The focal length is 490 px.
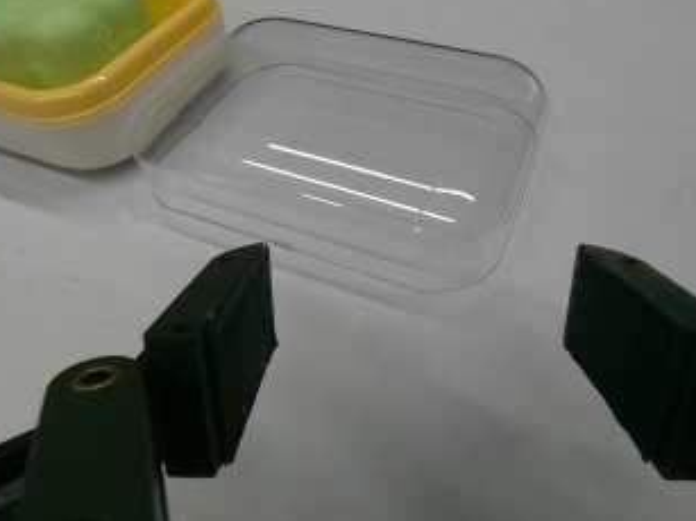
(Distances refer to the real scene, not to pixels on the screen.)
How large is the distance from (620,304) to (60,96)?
0.170m

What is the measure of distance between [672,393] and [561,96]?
161 millimetres

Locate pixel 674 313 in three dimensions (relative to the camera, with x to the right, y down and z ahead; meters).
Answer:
(0.047, 0.008, 0.068)

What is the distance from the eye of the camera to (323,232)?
6.42 inches

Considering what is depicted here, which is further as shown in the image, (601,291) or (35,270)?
(35,270)

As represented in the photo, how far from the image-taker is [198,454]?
72mm

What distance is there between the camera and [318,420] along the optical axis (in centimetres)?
12.5

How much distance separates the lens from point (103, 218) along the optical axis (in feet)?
0.581

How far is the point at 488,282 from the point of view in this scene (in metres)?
0.146

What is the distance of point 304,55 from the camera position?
22.9 cm

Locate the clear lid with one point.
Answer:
(352, 159)

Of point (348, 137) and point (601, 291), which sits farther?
point (348, 137)

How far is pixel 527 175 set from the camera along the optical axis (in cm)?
17.1

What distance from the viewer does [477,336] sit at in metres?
0.135

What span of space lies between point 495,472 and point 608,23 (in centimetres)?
21.9

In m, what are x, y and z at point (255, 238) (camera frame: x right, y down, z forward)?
(-0.030, -0.007, 0.164)

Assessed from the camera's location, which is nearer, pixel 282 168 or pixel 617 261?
pixel 617 261

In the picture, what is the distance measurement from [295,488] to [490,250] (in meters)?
0.088
